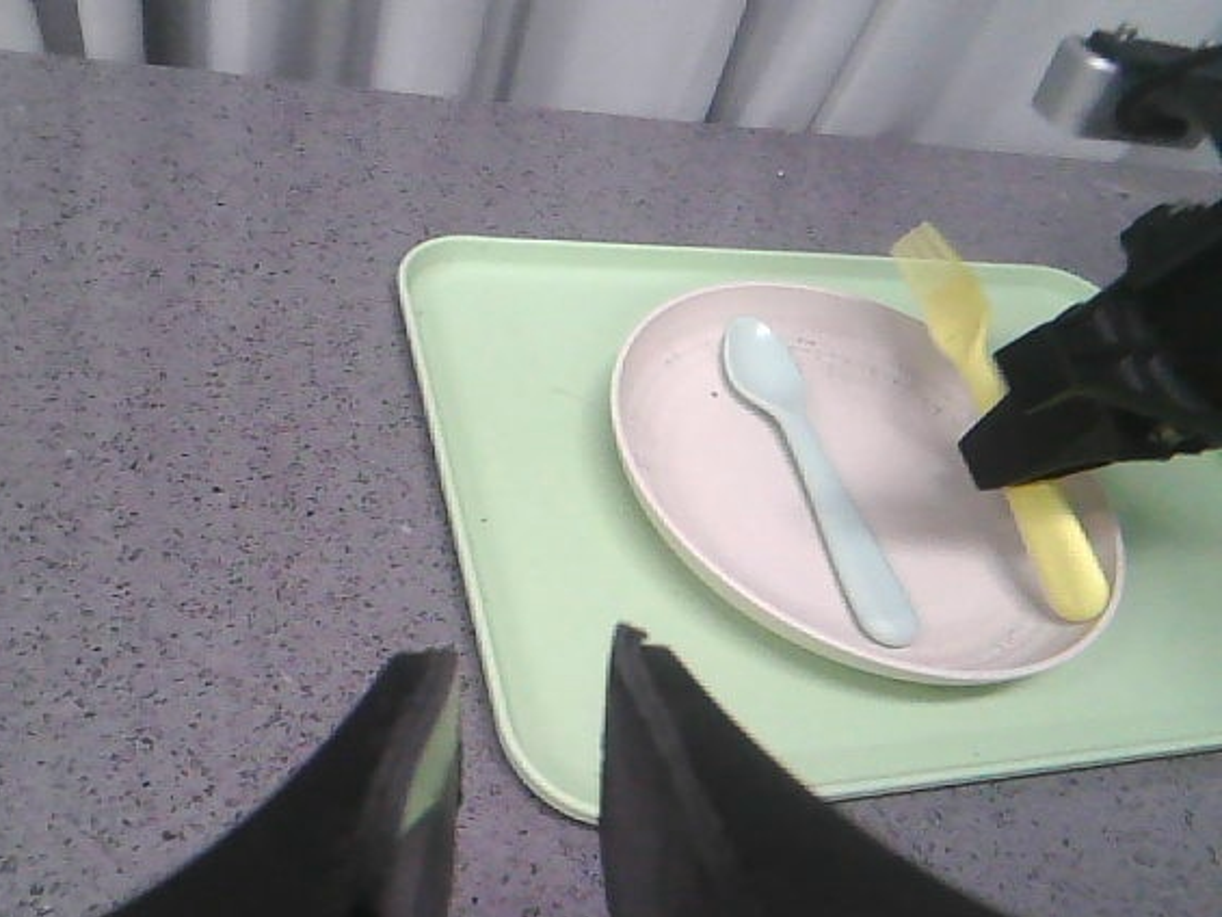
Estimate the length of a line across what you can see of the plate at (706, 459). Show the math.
Real size: about 19.3 cm
Edges: (656, 309), (1049, 668)
Apparent size = sqrt((1049 - 656)^2 + (668 - 309)^2) = 532 px
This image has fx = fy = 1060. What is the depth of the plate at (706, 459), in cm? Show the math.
Depth = focal length * real size / apparent size = 1060 * 19.3 / 532 = 38.5 cm
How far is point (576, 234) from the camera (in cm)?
50.8
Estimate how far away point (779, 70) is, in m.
0.608
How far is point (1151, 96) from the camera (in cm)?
31.5
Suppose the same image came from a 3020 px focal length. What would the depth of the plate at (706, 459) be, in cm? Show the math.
Depth = focal length * real size / apparent size = 3020 * 19.3 / 532 = 109.6 cm
